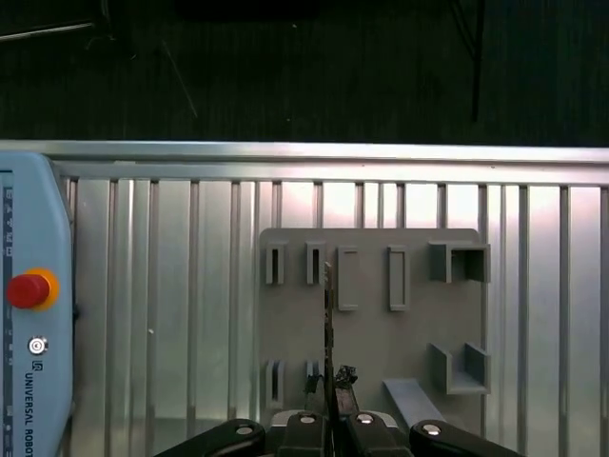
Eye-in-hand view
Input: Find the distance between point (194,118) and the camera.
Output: 1.185 m
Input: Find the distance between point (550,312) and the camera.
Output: 0.356 m
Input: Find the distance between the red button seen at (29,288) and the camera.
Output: 0.309 m
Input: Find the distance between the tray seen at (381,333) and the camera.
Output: 0.352 m
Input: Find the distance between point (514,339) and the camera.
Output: 0.356 m
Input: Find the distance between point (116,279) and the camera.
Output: 0.360 m
